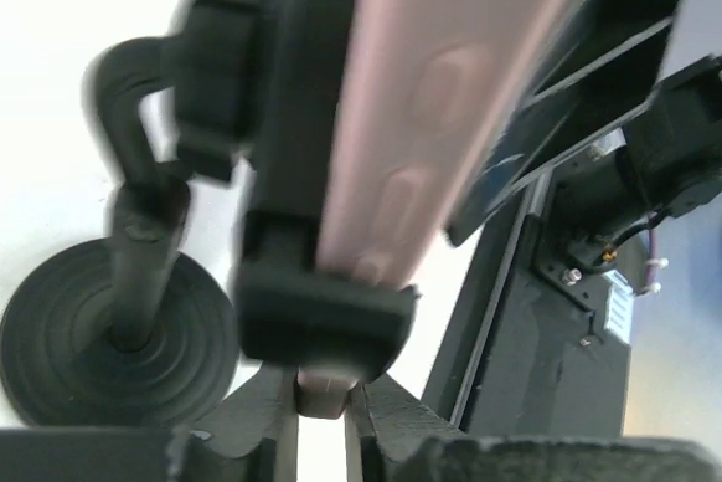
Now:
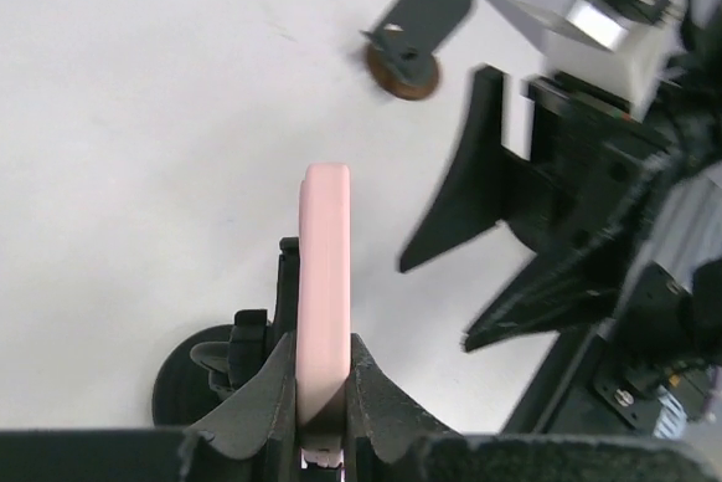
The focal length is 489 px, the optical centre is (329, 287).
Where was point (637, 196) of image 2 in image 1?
moved
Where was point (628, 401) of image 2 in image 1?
[576, 278]
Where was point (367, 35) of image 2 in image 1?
out of view
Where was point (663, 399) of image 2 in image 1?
[609, 274]
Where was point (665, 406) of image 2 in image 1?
[613, 282]
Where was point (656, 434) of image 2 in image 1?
[611, 314]
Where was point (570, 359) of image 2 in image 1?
[508, 241]
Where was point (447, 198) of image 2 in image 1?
out of view
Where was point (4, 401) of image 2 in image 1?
out of view
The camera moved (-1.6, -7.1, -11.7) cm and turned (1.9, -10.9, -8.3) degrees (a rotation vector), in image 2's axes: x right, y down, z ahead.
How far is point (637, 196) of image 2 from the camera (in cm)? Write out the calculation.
Same point in image 1: it moved, so can't triangulate
Estimated depth ~ 20.1 cm
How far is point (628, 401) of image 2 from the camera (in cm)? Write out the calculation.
Same point in image 1: (576, 278)
Lens distortion: small
With the camera's turn undone = (576, 278) rotated by (-1.9, 10.9, 8.3) degrees = (704, 342)
Shift in x = 704 - 628 = 76 px
Pixels from centre = 704 - 329 = 375 px
Depth = (focal length * move right - pixels from centre * move ahead) / shift = (489 * (-1.6) - 375 * (-11.7)) / 76 = (-782.4 - (-4387.5)) / 76 = 3605.1 / 76 = 47.4 cm
